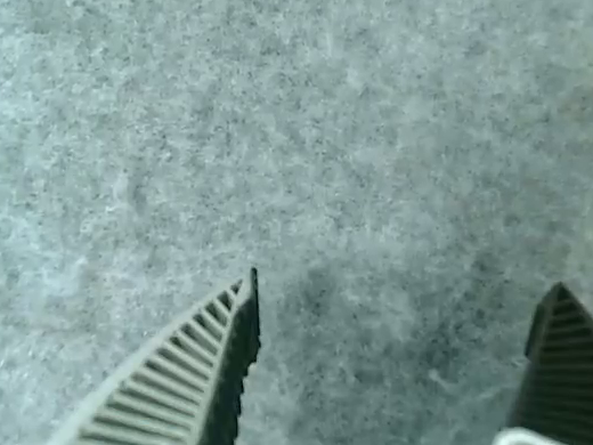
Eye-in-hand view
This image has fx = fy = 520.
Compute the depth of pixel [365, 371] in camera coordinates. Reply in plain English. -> Looks like 12.8 centimetres.
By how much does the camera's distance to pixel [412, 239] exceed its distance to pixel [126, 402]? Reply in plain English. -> Around 5.8 centimetres deeper.
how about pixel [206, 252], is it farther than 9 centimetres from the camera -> yes
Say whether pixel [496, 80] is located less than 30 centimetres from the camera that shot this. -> yes
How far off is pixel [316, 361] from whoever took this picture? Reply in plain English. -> The camera is 12.8 centimetres from pixel [316, 361].
